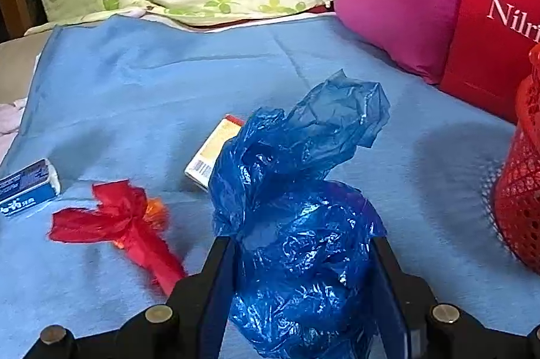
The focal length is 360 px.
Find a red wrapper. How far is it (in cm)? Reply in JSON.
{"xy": [122, 227], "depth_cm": 30.0}
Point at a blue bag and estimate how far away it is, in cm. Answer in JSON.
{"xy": [304, 239], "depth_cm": 11.0}
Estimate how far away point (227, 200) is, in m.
0.127
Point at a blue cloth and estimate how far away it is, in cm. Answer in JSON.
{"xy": [122, 80], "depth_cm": 61.6}
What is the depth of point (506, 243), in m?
0.343
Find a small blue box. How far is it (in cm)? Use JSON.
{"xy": [26, 187], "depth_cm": 35.4}
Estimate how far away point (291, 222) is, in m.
0.112
